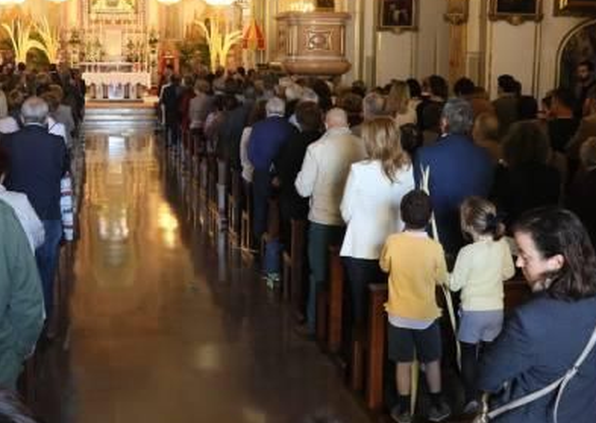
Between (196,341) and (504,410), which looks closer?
(504,410)

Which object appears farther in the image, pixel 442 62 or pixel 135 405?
pixel 442 62

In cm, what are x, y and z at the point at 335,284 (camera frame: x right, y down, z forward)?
(25, 48, 678)

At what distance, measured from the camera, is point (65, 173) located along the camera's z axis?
7.49 metres

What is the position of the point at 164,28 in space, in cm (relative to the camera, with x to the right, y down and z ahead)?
(-382, -525, 2883)

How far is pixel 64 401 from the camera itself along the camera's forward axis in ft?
19.3

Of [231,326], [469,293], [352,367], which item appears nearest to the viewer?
[469,293]

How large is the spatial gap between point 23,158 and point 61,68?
15.7m

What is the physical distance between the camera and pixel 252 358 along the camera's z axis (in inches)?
265

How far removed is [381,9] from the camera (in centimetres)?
1828

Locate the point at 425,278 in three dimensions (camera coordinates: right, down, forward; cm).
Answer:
(67, 35, 537)

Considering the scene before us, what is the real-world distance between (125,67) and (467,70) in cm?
1592

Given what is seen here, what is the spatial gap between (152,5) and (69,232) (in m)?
22.3

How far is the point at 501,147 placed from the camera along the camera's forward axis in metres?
7.12

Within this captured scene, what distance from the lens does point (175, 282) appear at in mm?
8737

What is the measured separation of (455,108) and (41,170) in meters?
2.76

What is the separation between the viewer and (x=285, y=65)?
16.3 meters

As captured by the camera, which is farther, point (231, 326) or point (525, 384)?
point (231, 326)

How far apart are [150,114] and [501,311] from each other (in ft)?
66.2

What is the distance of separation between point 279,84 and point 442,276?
6.14m

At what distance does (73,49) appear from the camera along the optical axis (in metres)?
28.2

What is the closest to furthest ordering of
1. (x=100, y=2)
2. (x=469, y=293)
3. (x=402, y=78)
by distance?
(x=469, y=293)
(x=402, y=78)
(x=100, y=2)

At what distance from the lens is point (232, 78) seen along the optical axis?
16.0 meters
